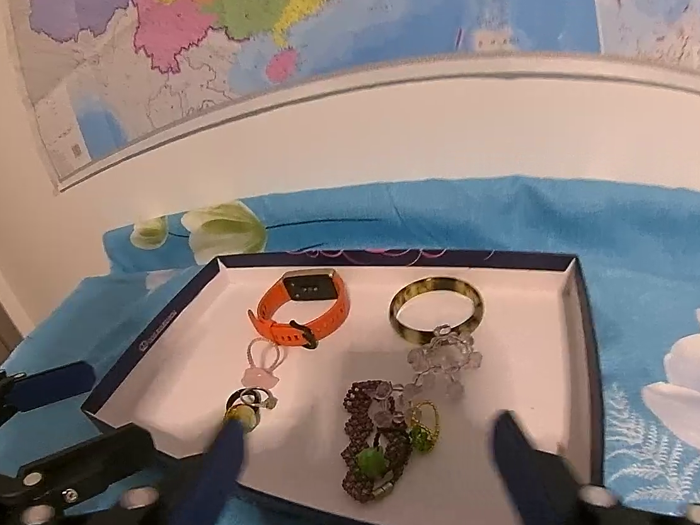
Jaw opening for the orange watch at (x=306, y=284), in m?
0.067 meters

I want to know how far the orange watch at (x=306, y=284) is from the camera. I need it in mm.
284 millimeters

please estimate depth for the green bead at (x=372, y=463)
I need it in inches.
6.6 inches

